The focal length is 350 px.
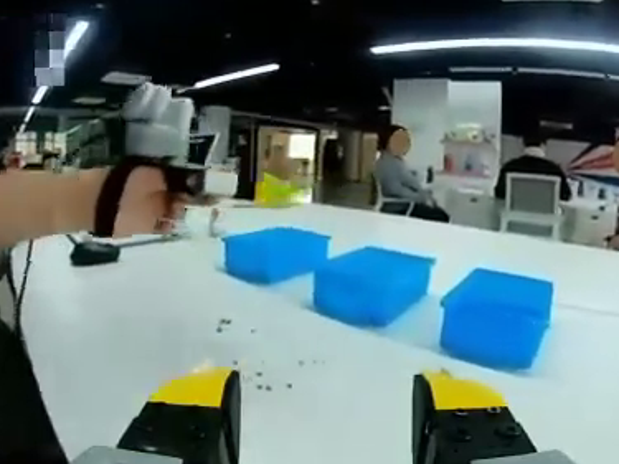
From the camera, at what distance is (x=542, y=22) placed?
2302mm

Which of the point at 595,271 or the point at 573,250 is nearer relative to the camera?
the point at 595,271

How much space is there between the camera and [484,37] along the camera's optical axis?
2.960m

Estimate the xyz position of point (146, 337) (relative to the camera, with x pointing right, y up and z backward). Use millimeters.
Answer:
(-176, -115, -335)

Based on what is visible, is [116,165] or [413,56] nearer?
[116,165]

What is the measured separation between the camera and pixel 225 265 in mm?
610

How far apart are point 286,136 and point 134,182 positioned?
171.73 inches

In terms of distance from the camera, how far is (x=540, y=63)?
3484 millimetres

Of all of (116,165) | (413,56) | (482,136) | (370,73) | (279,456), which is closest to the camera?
(279,456)

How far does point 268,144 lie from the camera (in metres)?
4.532

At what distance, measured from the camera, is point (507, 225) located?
7.951ft

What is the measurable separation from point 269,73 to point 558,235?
4.045m

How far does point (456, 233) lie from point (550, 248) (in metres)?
0.295

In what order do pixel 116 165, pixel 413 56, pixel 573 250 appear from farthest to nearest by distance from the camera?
pixel 413 56 > pixel 573 250 > pixel 116 165

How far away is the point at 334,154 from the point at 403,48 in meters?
1.629

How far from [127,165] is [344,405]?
0.290 metres

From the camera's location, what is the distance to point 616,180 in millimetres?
3342

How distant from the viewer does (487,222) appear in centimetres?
290.1

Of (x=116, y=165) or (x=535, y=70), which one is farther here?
(x=535, y=70)

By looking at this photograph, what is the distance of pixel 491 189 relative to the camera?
135.98 inches

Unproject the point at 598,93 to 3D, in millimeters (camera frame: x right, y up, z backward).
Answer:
(4006, 1872, -3313)

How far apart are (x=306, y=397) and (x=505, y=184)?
2.602 metres

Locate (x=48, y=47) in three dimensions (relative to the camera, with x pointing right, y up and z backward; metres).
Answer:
(-3.453, 2.324, -3.110)
